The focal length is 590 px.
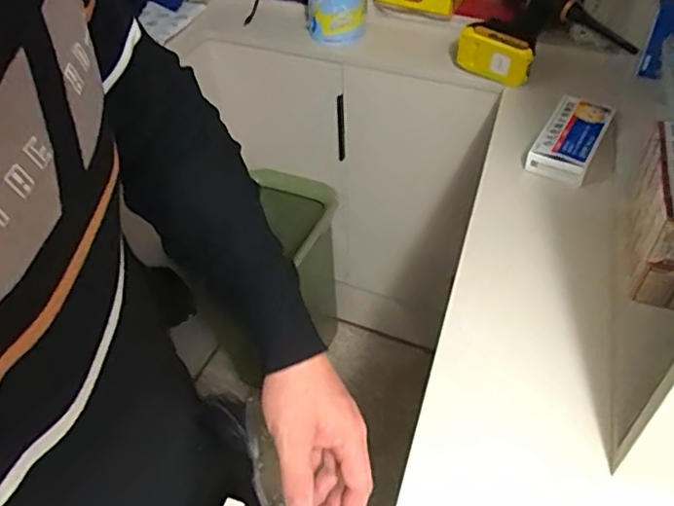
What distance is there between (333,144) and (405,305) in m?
0.47

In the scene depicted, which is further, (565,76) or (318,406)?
(565,76)

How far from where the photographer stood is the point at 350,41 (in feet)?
3.54

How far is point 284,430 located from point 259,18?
0.94 m

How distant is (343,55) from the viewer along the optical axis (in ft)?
3.47

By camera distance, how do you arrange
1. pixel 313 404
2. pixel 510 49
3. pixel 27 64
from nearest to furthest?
pixel 27 64 → pixel 313 404 → pixel 510 49

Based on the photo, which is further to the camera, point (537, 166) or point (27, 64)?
point (537, 166)

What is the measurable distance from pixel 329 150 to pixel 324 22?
27.3cm

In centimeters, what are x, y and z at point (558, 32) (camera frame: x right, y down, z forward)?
(37.5, -37.3, 99.7)

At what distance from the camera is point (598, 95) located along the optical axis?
91.9cm

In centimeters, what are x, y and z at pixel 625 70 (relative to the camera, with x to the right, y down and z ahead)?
(45.8, -29.0, 93.5)

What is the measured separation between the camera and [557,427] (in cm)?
60.5

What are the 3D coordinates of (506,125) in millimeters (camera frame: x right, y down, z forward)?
(275, -207, 954)

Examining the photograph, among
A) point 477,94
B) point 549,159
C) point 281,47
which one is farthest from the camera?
point 281,47

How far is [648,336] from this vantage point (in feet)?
2.04

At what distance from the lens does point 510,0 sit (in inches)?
40.96

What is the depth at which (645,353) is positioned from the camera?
24.83 inches

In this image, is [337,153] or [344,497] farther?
[337,153]

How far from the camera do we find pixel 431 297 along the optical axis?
4.506 ft

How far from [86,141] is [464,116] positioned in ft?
2.79

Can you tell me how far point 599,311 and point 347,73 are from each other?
63.2cm

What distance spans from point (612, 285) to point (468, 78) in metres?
0.47

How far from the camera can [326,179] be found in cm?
127.5
